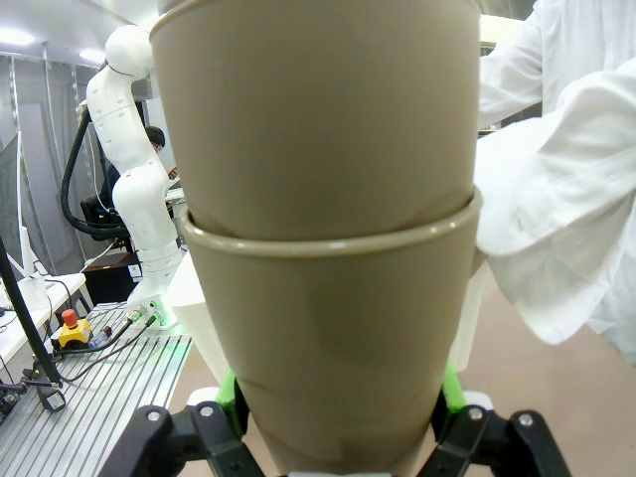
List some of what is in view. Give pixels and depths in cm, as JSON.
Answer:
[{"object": "lowest tan-brown cup", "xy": [328, 338], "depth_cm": 7.3}]

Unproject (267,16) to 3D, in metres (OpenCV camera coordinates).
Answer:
(-0.008, -0.038, 0.049)

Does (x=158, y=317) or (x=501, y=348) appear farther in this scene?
(x=158, y=317)

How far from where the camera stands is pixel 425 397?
9.3 cm

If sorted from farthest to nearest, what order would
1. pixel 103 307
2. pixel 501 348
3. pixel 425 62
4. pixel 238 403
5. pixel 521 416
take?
pixel 103 307 → pixel 501 348 → pixel 238 403 → pixel 521 416 → pixel 425 62

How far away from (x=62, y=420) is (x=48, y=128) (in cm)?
423.7

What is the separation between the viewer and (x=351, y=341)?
0.07 m

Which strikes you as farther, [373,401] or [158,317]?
[158,317]

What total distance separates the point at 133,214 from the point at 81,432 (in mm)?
465

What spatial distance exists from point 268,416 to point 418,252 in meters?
0.07

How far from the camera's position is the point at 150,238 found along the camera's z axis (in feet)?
2.47

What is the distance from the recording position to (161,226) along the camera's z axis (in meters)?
0.76

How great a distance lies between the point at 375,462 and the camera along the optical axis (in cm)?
10.1

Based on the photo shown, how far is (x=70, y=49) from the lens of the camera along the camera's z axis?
3.14m

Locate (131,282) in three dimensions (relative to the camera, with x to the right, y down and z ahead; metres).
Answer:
(-1.198, 0.206, 2.061)

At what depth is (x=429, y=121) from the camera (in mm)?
59

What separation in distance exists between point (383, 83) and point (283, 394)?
0.243ft

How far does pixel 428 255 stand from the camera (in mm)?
68
